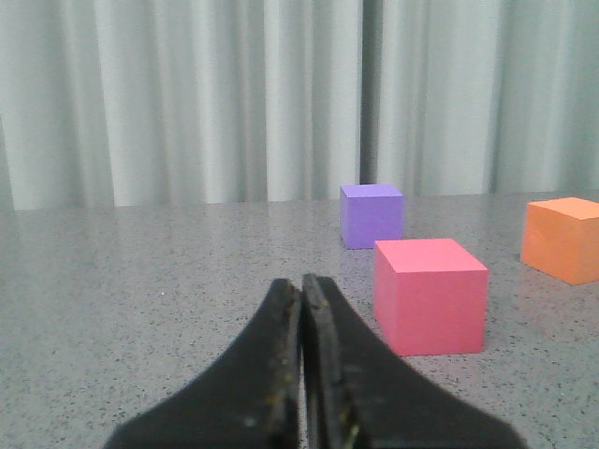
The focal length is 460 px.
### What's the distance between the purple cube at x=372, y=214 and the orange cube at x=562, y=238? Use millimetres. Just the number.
180

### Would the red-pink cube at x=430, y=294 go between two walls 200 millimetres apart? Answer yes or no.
Yes

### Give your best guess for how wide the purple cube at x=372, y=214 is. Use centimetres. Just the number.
7.2

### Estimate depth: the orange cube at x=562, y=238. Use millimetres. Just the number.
419

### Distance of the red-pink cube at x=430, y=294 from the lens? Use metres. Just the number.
0.299

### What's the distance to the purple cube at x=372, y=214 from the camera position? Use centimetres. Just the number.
50.1

